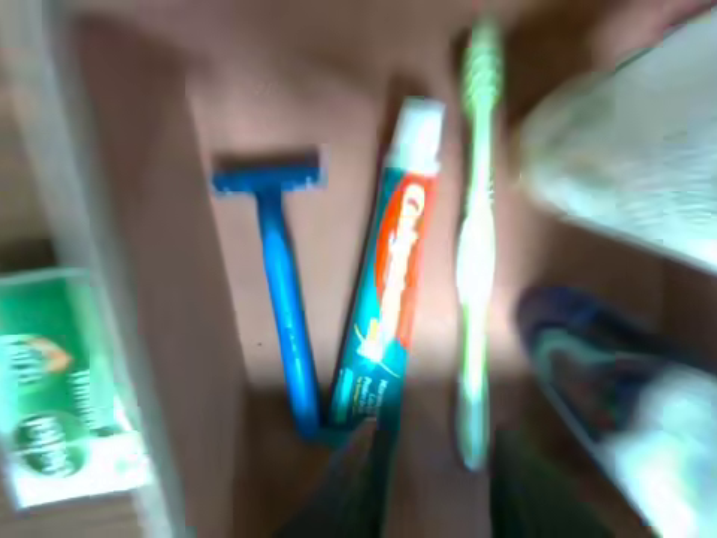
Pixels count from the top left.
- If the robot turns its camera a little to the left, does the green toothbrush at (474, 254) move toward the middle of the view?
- no
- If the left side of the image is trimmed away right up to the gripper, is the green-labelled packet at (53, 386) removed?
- yes
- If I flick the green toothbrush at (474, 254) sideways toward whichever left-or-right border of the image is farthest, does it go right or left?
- left
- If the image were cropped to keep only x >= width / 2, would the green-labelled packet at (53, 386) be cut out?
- yes
